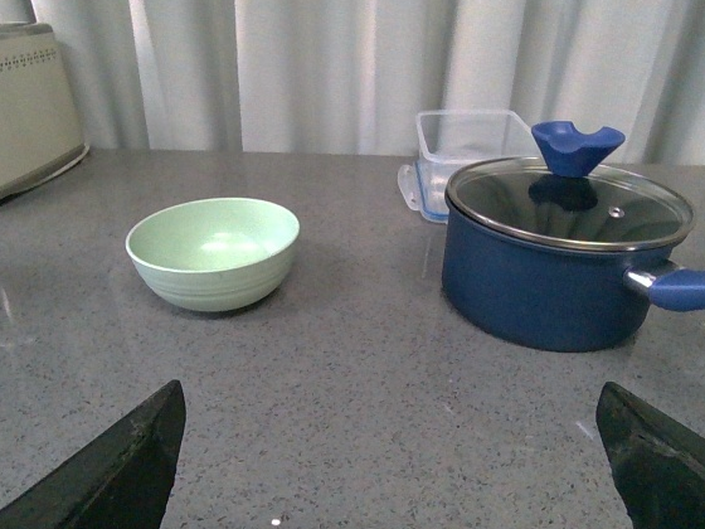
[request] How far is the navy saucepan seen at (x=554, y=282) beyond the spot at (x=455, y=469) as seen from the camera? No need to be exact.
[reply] 6 centimeters
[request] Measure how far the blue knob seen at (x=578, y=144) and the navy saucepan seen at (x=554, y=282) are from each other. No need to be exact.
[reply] 10 centimeters
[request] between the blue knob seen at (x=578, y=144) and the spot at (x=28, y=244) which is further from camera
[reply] The spot at (x=28, y=244)
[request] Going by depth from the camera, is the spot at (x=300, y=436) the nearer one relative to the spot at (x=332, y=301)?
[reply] Yes
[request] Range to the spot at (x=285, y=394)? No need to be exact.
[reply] 31 centimeters
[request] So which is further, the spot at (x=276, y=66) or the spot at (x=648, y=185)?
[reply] The spot at (x=276, y=66)
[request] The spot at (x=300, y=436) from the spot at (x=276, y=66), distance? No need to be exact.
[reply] 58 centimeters
